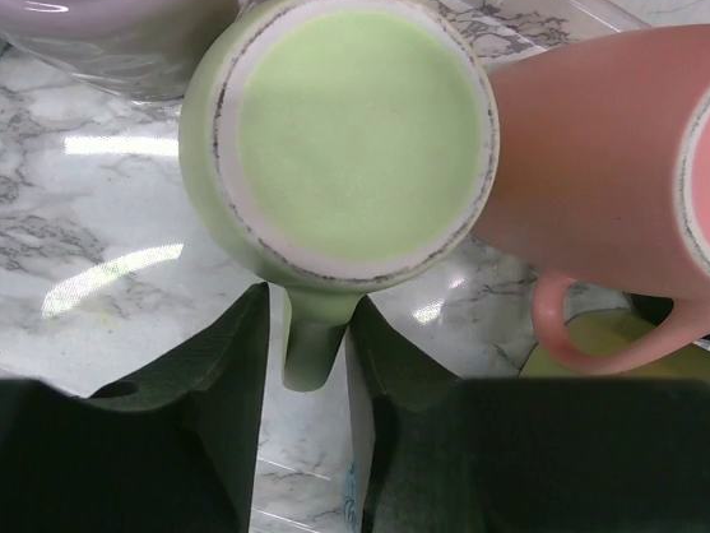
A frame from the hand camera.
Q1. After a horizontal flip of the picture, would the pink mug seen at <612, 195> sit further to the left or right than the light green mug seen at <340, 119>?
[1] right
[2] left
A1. 2

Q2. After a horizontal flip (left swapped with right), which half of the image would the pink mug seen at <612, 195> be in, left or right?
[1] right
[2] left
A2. 2

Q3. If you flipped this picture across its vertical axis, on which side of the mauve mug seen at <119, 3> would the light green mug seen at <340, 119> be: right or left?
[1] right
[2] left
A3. 2

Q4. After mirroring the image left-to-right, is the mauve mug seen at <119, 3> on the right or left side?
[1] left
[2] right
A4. 2

